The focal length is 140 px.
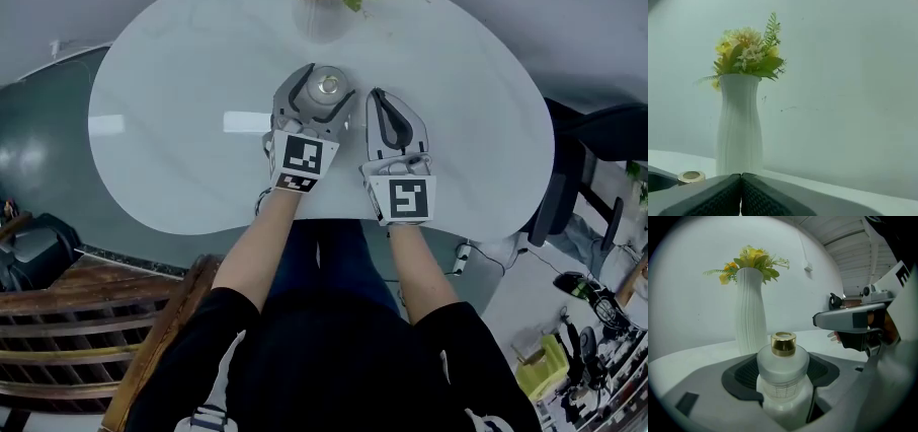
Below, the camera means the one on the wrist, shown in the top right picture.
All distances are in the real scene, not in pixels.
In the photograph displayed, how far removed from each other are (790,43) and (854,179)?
1.274ft

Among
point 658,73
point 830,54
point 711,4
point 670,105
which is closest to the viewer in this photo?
point 830,54

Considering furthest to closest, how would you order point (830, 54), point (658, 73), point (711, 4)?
point (658, 73), point (711, 4), point (830, 54)

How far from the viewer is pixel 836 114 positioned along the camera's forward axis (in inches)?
13.33

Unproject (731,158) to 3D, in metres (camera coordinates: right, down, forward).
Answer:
(-0.080, 0.083, 0.206)

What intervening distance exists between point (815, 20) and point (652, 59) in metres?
1.27

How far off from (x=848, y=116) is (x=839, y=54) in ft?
0.49

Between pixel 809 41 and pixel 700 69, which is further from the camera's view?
pixel 700 69

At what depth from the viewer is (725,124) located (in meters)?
0.21

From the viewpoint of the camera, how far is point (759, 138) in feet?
0.76

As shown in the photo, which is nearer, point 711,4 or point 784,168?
point 784,168

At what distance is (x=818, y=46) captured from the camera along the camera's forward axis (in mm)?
359

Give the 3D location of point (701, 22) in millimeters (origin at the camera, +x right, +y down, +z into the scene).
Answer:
(-391, -443, 544)

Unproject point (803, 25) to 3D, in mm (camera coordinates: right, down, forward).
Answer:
(70, -236, 373)

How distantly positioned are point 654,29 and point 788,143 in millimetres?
1554

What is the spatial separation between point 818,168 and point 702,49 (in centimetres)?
64.7

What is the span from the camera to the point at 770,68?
0.21 m

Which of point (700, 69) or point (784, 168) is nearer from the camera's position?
point (784, 168)

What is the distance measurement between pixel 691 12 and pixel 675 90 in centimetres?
48.9

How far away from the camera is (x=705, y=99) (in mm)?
509

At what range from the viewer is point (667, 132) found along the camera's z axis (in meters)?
0.62

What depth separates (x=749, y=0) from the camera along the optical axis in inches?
17.41

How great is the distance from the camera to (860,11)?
1.035 feet
